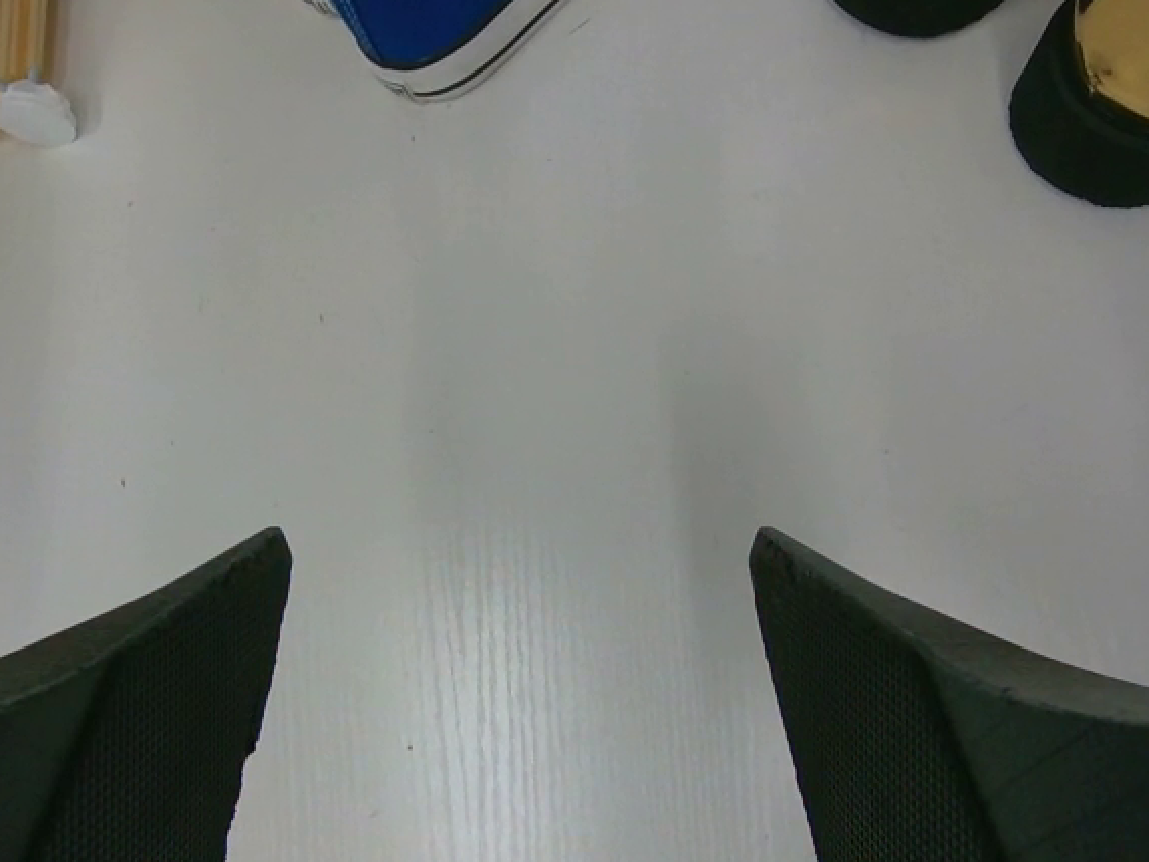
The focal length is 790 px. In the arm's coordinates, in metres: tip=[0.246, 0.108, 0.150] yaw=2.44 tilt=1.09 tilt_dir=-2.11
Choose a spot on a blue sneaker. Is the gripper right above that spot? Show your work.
Blue sneaker: at (437, 19)
Spot straight below the gripper: (640, 567)
Gap right in the picture ≈ -0.063 m
Gap up in the picture ≈ 0.208 m
Picture right, in the arm's axes = (cos(yaw), sin(yaw)) = (cos(2.44), sin(2.44)) = (-0.764, 0.645)
Picture up, in the arm's axes = (-sin(yaw), cos(yaw)) = (-0.645, -0.764)
Move = gap right × picture right + gap up × picture up = -0.063 × (-0.764, 0.645) + 0.208 × (-0.645, -0.764) = (-0.086, -0.200) m
Goal = tip + move = (0.246, 0.108) + (-0.086, -0.200) = (0.160, -0.092) m
Length of the move = √((-0.086)² + (-0.200)²) = 0.218 m
Lined up (within 0.02 m)? 0.218 ≥ 0.02, so no
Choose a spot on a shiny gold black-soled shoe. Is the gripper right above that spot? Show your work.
Shiny gold black-soled shoe: at (1095, 89)
Spot straight below the gripper: (640, 567)
Gap right in the picture ≈ 0.143 m
Gap up in the picture ≈ 0.130 m
Picture right, in the arm's axes = (cos(yaw), sin(yaw)) = (cos(2.44), sin(2.44)) = (-0.764, 0.645)
Picture up, in the arm's axes = (-sin(yaw), cos(yaw)) = (-0.645, -0.764)
Move = gap right × picture right + gap up × picture up = 0.143 × (-0.764, 0.645) + 0.130 × (-0.645, -0.764) = (-0.193, -0.007) m
Goal = tip + move = (0.246, 0.108) + (-0.193, -0.007) = (0.053, 0.101) m
Length of the move = √((-0.193)² + (-0.007)²) = 0.193 m
Lined up (within 0.02 m)? 0.193 ≥ 0.02, so no
